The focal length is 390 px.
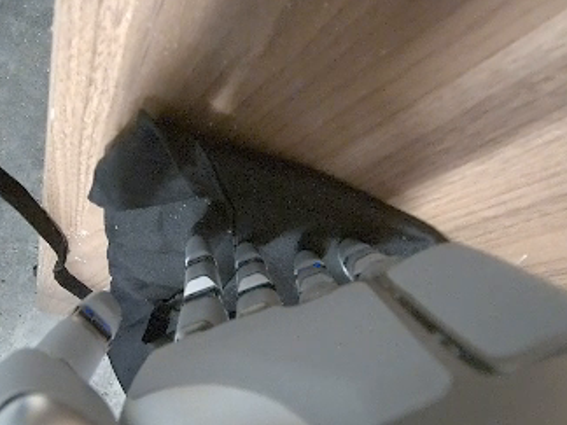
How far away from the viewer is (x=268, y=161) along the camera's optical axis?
13.9cm

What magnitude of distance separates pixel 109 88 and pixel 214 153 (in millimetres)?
46

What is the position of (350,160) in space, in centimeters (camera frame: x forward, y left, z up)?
(15.2, -2.3, 1.8)

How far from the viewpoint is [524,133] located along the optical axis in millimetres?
131

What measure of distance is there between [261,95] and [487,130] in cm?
6.7

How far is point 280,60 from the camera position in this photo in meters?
0.116

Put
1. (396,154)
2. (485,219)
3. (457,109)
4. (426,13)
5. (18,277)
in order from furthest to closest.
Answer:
(18,277)
(485,219)
(396,154)
(457,109)
(426,13)

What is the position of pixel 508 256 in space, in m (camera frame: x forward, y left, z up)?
(0.198, -0.095, -0.018)

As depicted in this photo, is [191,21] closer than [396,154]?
Yes

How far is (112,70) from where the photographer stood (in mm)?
126

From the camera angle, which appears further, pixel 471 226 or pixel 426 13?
pixel 471 226

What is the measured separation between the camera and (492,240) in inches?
7.44

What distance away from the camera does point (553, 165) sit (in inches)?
5.60

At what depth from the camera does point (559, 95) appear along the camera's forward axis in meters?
0.118

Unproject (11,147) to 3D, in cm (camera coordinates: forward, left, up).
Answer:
(79.3, 63.0, 14.0)

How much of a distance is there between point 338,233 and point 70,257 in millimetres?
291

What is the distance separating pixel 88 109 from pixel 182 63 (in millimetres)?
54

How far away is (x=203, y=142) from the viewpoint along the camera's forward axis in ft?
0.440

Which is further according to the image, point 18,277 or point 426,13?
point 18,277

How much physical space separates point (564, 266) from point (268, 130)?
144 mm

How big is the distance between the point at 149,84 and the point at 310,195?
6.7 centimetres

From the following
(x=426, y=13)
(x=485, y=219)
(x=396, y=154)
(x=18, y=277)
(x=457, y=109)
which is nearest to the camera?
(x=426, y=13)

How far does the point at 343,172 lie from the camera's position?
0.149m
